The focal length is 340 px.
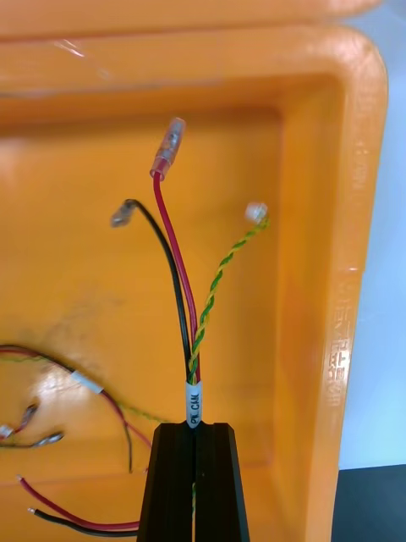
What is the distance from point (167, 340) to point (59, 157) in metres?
0.13

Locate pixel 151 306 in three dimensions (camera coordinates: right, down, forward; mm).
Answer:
(-29, 24, 219)

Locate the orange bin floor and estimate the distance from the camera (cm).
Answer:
(84, 254), 20.4 cm

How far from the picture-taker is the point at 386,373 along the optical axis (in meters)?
0.26

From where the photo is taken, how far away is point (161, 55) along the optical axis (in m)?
0.11

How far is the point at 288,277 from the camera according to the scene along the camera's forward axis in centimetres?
20.2

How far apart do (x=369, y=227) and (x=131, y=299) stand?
143mm

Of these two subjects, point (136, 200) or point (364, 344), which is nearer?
point (136, 200)

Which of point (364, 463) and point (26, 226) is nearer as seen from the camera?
point (26, 226)

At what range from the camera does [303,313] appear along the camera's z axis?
0.18m

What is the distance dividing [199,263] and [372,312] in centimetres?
13.0

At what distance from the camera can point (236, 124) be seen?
0.18 m

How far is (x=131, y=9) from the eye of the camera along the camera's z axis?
0.354 ft

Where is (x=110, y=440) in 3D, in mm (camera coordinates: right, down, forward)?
(-66, 132, 258)

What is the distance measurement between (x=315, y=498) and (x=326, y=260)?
0.482 ft

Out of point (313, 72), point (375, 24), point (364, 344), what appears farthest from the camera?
point (364, 344)

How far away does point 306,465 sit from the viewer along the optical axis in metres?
0.19

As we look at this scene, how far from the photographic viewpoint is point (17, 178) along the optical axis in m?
0.19
